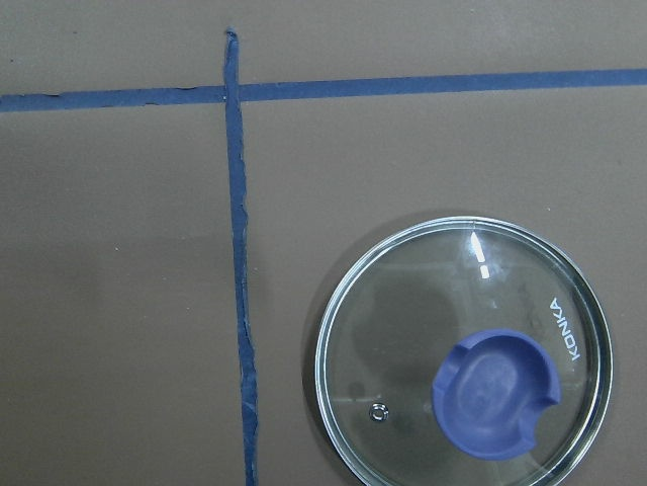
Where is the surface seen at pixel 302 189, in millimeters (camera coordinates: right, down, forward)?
(-12, -33, 275)

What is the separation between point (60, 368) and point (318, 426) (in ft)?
0.499

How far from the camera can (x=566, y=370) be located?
0.282 m

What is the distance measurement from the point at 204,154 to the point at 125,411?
0.507 feet

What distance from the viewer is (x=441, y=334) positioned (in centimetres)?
27.7

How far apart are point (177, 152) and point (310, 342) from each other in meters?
0.135

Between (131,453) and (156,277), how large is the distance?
101 millimetres

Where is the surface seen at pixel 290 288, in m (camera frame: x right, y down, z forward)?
(-0.019, 0.025, 0.274)

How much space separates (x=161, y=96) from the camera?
272 millimetres

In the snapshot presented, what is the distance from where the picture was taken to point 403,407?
27.5 cm

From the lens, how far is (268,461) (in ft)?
0.894

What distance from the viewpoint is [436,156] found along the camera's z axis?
0.916 ft

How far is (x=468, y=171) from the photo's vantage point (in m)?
0.280

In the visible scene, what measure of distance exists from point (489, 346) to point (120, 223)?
210mm

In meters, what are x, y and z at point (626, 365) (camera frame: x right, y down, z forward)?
(0.184, 0.072, 0.285)

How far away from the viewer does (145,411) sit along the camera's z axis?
270 millimetres

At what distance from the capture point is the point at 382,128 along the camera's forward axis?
278mm

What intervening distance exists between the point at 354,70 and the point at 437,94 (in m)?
0.051
